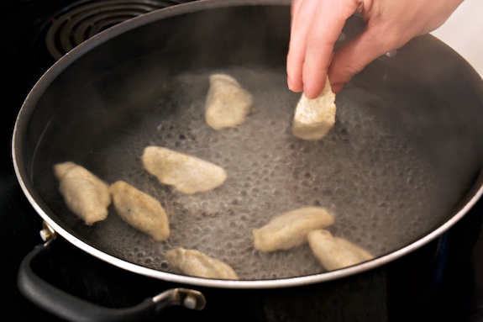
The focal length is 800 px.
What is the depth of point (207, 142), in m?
0.586
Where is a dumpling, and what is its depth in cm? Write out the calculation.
Location: (182, 170)
Opposite edges: (142, 157), (223, 182)
Size in pixels = sqrt((223 - 142)^2 + (182 - 157)^2) = 85 px
Real size ≈ 5.8 cm
Distance = focal length * real size / size in pixels = 800 * 5.8 / 85 = 54.6 cm
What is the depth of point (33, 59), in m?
0.674
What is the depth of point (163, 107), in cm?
61.8
